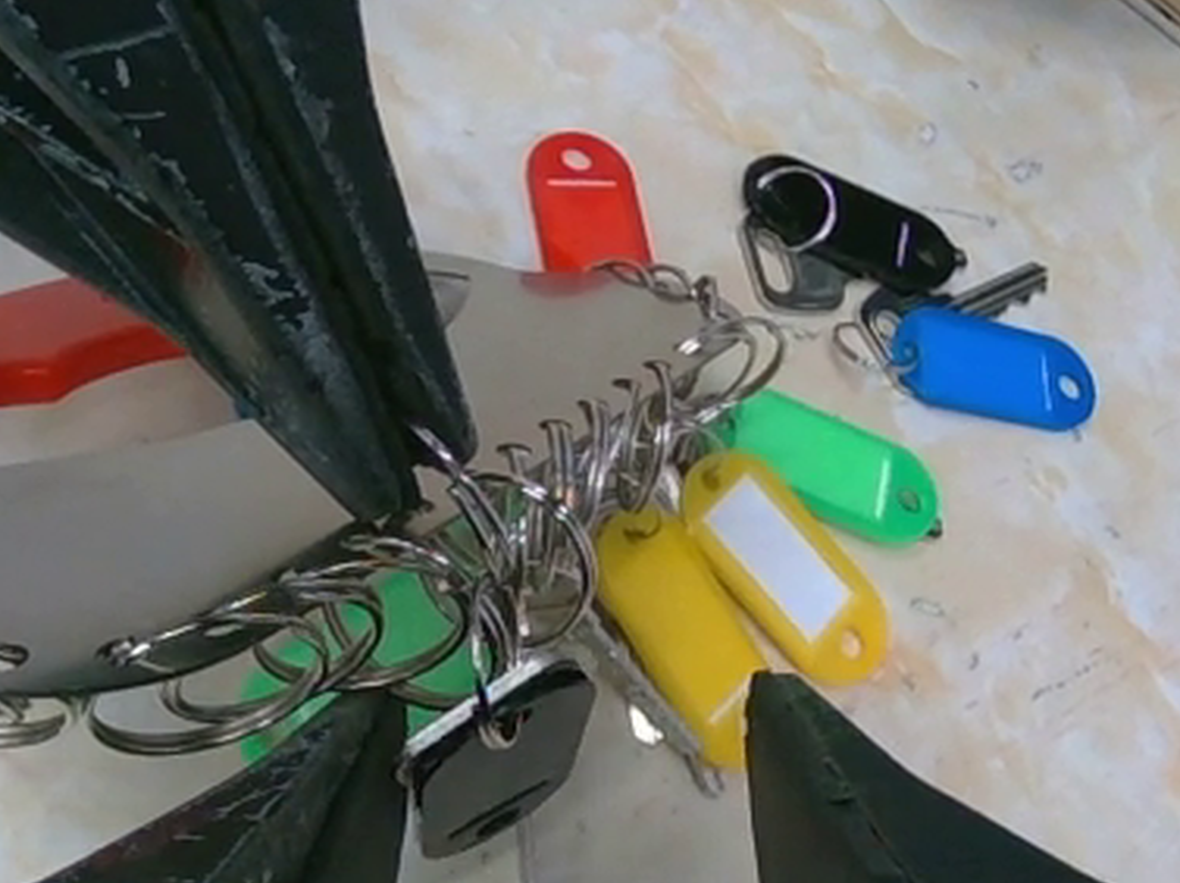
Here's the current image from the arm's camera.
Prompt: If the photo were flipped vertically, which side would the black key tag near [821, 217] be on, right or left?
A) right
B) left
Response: A) right

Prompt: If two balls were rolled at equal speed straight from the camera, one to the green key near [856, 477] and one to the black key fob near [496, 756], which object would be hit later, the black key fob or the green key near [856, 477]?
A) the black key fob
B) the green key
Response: B) the green key

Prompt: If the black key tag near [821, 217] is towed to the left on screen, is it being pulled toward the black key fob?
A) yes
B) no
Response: A) yes

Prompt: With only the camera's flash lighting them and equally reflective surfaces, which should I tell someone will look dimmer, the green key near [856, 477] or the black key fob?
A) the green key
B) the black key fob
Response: A) the green key

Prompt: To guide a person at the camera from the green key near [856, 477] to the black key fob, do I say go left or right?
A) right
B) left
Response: B) left

